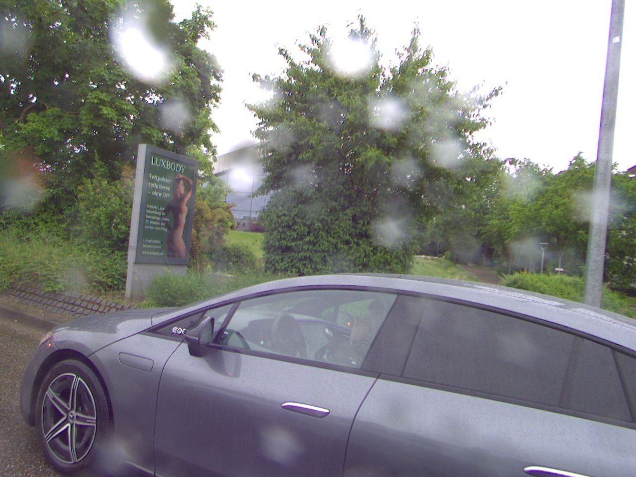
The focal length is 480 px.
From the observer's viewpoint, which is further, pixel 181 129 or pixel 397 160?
pixel 181 129

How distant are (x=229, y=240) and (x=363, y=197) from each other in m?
4.31

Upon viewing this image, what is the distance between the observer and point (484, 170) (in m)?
7.56

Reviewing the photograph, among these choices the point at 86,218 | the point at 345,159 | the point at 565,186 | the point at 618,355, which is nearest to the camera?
the point at 618,355

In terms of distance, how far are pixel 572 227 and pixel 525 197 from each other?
6748 millimetres

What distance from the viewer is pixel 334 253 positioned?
7.29m

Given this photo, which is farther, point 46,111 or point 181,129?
point 181,129

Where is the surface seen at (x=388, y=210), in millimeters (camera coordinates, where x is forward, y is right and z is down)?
(7827, 1087, -416)

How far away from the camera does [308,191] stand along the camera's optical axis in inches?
298

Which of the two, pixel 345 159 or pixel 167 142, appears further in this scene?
pixel 167 142

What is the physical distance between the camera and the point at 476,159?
7.90 meters

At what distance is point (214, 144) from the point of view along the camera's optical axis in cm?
2610

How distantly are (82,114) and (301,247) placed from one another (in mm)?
7282

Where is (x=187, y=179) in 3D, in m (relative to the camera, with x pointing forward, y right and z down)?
(8.87, -2.44, -1.06)

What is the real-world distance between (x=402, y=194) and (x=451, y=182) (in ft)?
2.37

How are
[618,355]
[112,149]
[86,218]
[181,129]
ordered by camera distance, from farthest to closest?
[181,129] > [112,149] > [86,218] > [618,355]

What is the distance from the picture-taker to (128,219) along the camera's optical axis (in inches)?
373

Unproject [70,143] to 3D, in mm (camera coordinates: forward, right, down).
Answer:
(10228, -5480, -2040)

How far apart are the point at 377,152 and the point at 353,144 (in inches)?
37.7

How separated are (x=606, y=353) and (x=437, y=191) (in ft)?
20.5

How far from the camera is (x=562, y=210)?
4024cm

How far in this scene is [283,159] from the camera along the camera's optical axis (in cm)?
782

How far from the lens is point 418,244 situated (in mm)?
8402
